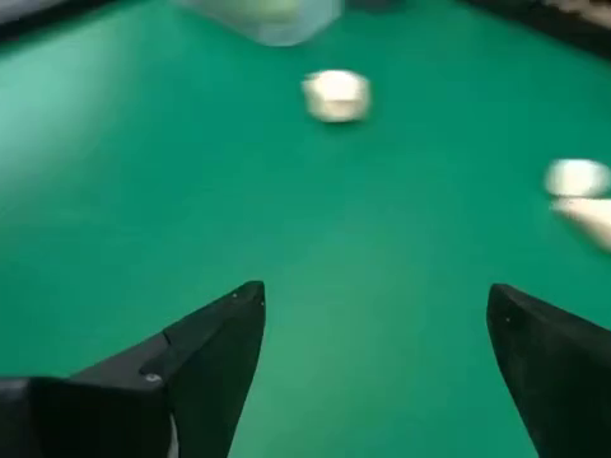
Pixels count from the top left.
farther from lens, the point at column 499, row 168 or the point at column 141, row 333:
the point at column 499, row 168
Euclidean the point at column 125, row 157–the point at column 377, row 99:
23.0 centimeters
Euclidean the point at column 301, row 113–the point at column 298, row 206:
10.8 centimeters
camera range to the point at column 298, row 206:
30.5 centimeters
the point at column 242, row 200 / the point at column 499, row 168 distance:
22.4 centimeters
